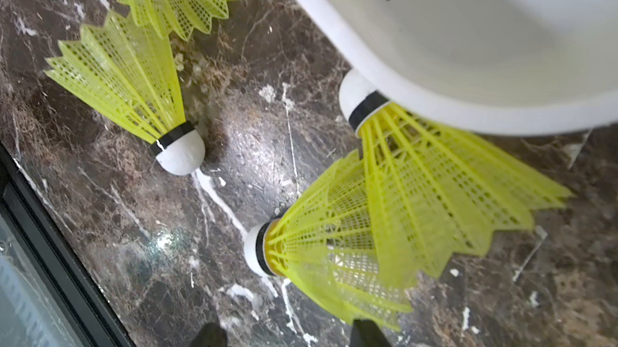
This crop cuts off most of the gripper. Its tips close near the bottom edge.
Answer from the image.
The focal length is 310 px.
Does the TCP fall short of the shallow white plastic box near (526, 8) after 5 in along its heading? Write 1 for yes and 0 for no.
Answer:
0
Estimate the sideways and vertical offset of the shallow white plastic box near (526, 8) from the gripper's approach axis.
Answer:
3.4 in to the right, then 3.3 in up
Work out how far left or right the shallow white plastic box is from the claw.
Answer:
3.4 in to the right
